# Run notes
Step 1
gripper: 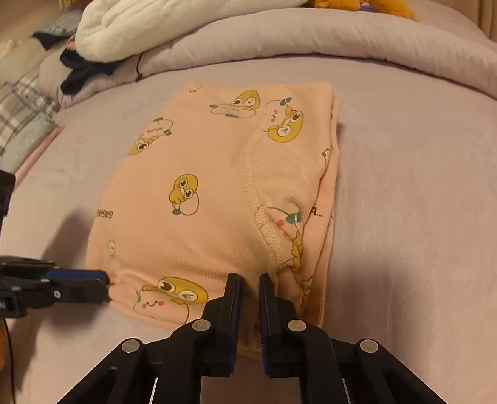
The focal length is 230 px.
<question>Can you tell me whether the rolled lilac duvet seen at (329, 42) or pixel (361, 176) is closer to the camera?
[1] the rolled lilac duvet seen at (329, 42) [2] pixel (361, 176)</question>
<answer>2</answer>
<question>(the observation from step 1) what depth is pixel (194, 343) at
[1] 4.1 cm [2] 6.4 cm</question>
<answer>2</answer>
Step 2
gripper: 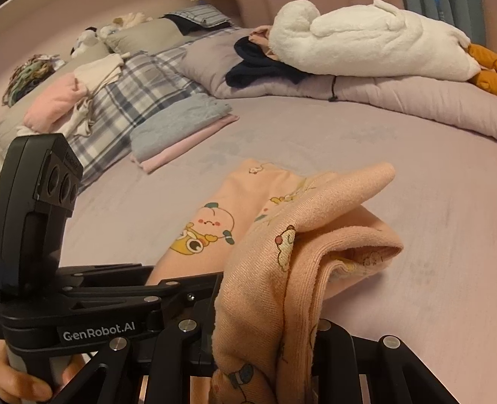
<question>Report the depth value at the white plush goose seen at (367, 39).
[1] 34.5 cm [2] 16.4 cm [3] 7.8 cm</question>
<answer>1</answer>
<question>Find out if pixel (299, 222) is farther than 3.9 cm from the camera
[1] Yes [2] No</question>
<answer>1</answer>
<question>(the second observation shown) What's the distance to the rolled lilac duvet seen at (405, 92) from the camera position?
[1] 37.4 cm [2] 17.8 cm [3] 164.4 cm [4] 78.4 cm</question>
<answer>1</answer>
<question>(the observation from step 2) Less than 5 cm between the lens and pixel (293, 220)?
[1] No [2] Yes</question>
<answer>1</answer>
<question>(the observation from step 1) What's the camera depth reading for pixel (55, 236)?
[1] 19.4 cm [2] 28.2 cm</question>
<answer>1</answer>
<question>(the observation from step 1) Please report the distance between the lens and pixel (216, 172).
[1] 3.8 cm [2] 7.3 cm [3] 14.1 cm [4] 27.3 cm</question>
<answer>3</answer>
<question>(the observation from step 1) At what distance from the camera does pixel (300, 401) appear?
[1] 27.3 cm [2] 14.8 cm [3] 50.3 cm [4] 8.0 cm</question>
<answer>4</answer>
